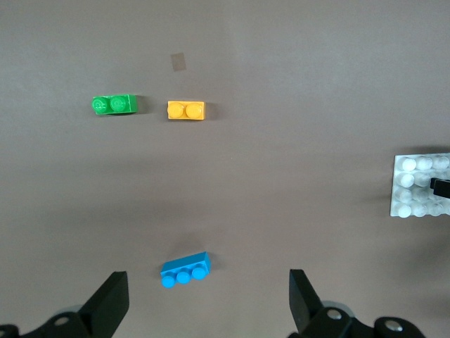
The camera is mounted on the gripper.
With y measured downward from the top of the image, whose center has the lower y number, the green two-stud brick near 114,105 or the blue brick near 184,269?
the green two-stud brick
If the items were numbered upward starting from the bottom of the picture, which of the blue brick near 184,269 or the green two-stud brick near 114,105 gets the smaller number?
the blue brick
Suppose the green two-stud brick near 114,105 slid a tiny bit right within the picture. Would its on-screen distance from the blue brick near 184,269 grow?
no
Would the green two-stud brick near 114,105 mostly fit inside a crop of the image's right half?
no
